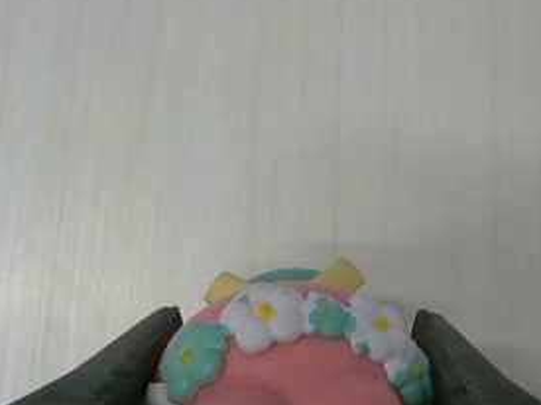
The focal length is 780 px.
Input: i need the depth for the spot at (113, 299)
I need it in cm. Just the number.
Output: 17.9
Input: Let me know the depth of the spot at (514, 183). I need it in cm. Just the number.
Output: 18.0
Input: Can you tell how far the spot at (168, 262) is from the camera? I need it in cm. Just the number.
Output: 18.0
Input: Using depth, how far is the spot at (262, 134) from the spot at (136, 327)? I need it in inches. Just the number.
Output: 2.7
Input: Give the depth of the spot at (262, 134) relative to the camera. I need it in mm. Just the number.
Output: 186
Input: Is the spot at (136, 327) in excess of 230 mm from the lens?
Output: No
